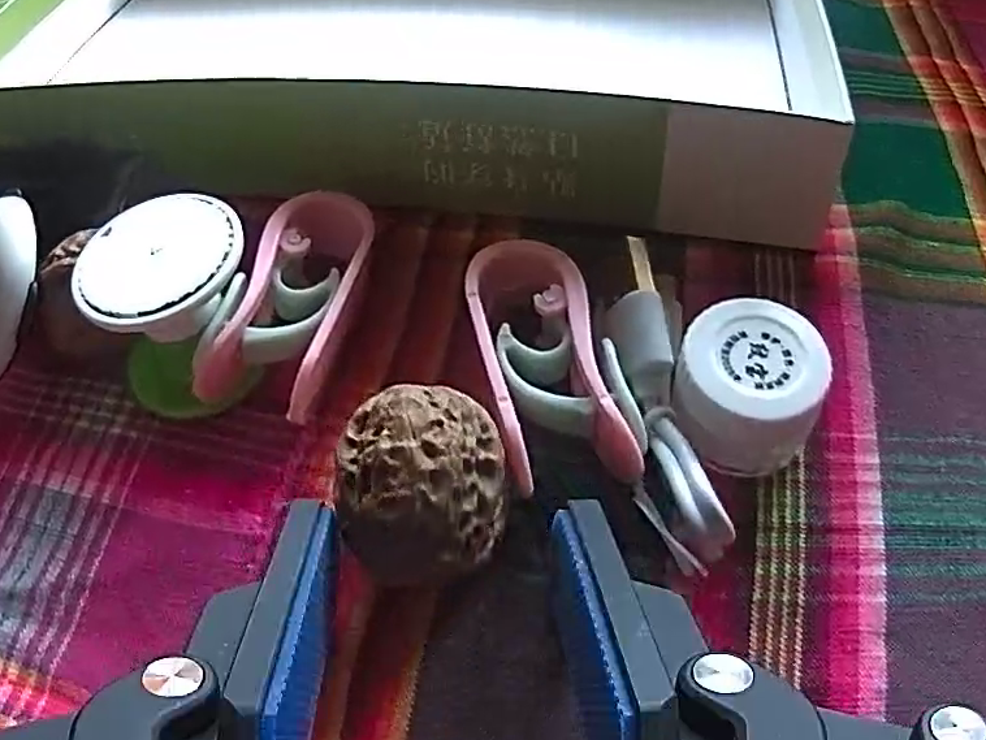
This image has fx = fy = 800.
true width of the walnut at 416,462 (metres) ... 0.026
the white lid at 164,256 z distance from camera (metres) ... 0.139
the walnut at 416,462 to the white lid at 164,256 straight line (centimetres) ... 6.2
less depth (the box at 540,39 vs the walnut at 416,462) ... walnut
